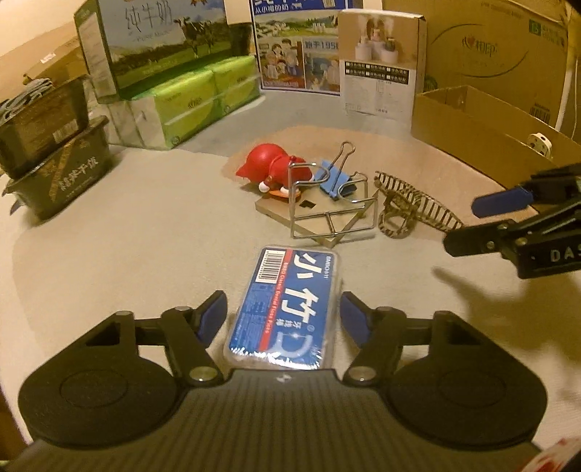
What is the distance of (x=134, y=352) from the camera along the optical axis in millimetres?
65

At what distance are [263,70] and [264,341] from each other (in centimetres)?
58.3

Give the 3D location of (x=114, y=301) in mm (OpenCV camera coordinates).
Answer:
(-142, 61, 190)

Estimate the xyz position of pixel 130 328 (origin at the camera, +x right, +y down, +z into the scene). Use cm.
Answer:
(-5.1, 3.3, 7.6)

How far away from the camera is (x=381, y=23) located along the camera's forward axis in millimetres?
296

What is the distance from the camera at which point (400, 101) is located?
368 millimetres

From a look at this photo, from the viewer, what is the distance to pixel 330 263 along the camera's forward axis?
166 mm

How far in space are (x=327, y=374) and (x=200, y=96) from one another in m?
0.438

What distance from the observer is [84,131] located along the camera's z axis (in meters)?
0.307

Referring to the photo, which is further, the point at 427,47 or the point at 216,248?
the point at 427,47

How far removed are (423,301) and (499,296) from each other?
0.071 meters

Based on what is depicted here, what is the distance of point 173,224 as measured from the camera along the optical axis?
0.832ft

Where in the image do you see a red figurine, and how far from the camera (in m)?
(268, 167), 0.246 m

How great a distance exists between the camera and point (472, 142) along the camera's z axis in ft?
0.862

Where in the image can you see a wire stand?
(330, 214)

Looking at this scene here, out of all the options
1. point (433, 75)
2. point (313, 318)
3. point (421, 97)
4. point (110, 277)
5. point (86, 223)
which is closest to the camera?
point (313, 318)

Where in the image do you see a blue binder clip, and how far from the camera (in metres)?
(335, 179), 0.246 metres

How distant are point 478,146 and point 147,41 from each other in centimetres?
50.4

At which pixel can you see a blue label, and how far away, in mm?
(286,309), 144 mm

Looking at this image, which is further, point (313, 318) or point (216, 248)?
point (216, 248)

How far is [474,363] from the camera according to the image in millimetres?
53
